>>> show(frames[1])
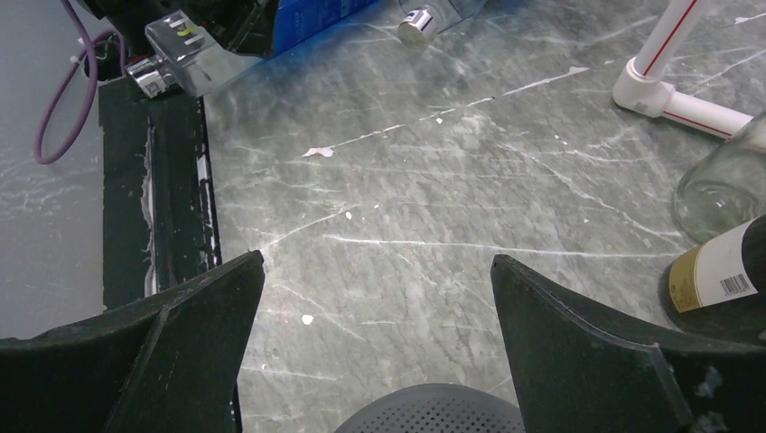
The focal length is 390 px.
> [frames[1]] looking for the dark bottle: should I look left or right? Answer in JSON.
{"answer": "right"}
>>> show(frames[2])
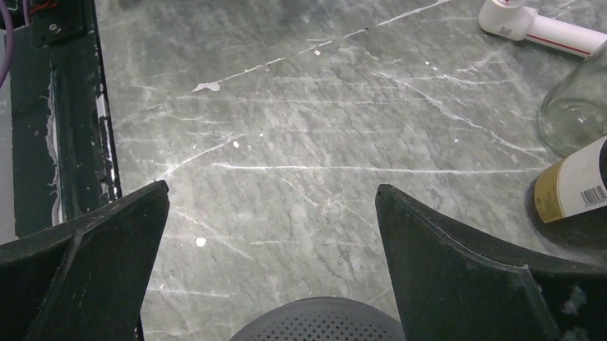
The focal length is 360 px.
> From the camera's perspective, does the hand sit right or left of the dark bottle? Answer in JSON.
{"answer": "left"}
